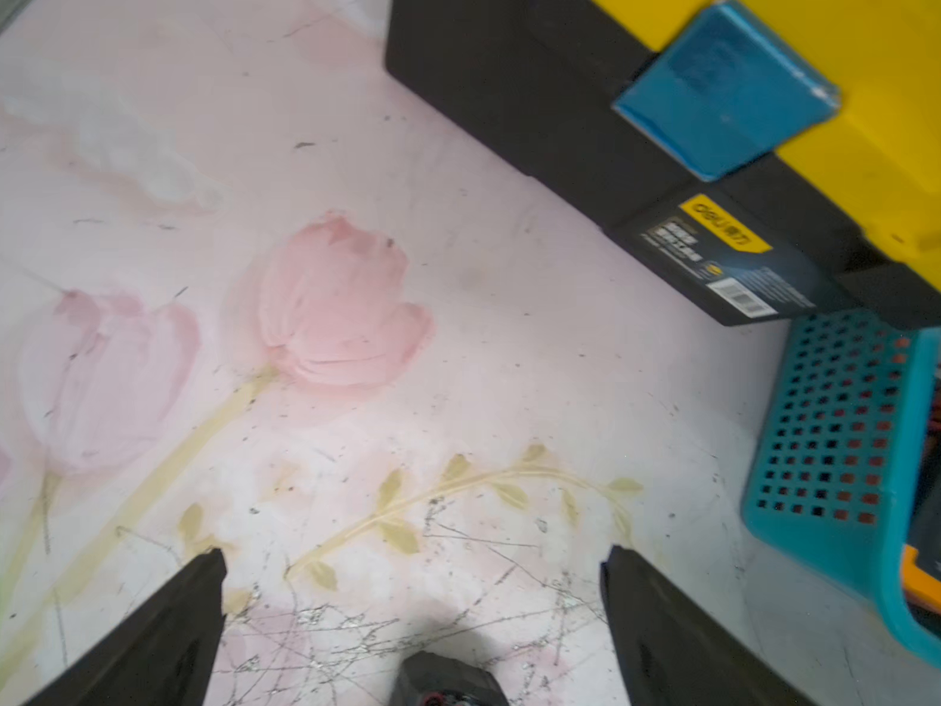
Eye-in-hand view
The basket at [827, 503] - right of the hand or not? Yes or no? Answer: Yes
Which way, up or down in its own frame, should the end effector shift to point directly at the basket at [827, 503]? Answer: Down
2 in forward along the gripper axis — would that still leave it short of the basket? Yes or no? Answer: Yes
